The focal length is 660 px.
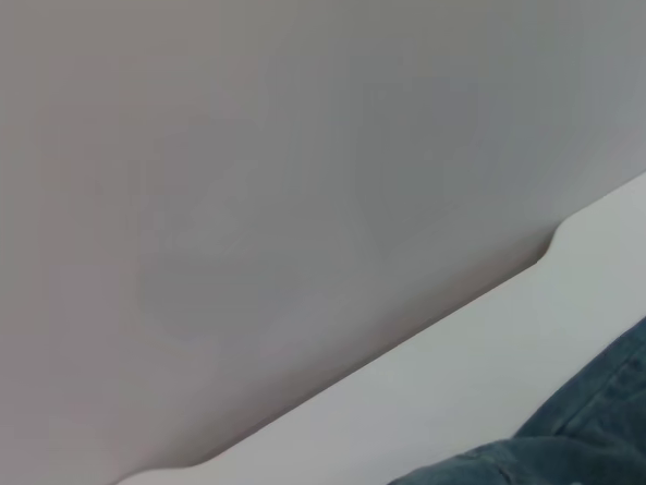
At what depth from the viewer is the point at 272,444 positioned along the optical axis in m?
0.47

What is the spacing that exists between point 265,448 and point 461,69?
289 mm

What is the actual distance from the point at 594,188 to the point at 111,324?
0.38 metres

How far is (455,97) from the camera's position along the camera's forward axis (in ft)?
1.35

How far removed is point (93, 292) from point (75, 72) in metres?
0.14

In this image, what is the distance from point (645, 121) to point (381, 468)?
0.33 metres

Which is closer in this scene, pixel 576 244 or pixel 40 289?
pixel 40 289

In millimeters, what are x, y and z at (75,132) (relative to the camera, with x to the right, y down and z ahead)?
(-117, -52, 316)

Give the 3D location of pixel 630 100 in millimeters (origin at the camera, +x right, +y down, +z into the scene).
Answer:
(225, -104, 492)

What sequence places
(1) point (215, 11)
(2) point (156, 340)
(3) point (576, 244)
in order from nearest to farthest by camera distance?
(1) point (215, 11) → (2) point (156, 340) → (3) point (576, 244)

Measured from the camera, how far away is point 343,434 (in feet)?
1.53

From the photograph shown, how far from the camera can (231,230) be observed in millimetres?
405

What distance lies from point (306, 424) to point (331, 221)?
0.15m

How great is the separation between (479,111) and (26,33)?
0.27m

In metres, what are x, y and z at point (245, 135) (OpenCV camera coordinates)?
(-0.042, -0.058, 0.363)

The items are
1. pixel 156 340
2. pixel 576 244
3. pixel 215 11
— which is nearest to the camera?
pixel 215 11

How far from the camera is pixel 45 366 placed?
1.298 ft

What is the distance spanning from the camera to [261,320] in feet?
1.52

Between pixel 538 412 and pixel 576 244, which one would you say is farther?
pixel 576 244

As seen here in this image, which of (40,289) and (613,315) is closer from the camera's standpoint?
(40,289)

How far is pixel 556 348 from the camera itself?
486 mm

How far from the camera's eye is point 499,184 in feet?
1.62

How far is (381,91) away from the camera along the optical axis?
382 mm
